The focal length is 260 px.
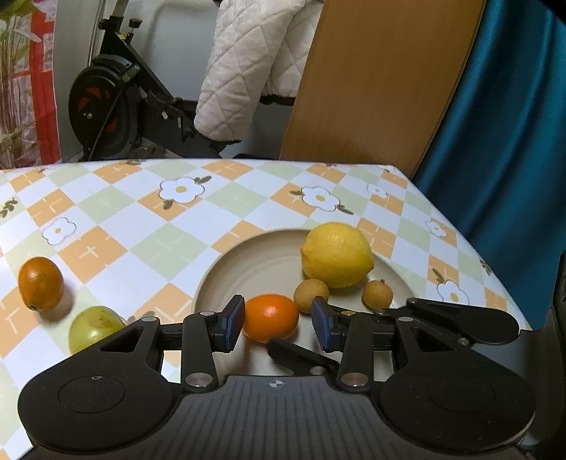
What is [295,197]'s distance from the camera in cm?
33.8

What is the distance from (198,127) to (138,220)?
0.519 m

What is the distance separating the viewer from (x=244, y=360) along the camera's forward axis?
17.0 centimetres

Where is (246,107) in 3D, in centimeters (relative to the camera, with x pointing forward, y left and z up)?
(63.5, 7.9, 34.7)

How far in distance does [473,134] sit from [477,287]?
1.121 ft

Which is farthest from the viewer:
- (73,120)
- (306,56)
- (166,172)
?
(73,120)

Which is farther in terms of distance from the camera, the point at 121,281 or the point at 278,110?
the point at 278,110

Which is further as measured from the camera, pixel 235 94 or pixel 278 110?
pixel 278 110

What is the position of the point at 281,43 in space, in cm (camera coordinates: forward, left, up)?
(54.3, -1.3, 50.1)

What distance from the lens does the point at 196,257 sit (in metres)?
0.233

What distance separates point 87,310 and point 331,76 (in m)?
0.533

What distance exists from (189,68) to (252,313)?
3.996ft

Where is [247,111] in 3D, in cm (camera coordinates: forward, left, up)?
(64.9, 7.8, 34.1)

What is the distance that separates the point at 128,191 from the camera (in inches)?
10.89

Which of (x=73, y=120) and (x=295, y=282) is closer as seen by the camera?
(x=295, y=282)

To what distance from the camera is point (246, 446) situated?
0.124 feet

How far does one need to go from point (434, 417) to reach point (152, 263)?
22.8 cm

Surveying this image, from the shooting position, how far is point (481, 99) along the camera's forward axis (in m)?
0.364

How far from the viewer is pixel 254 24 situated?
1.576 feet

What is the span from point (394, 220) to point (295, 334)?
0.244 m

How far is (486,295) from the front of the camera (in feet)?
0.927

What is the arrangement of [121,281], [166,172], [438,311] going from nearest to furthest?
1. [438,311]
2. [121,281]
3. [166,172]

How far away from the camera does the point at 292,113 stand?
521mm
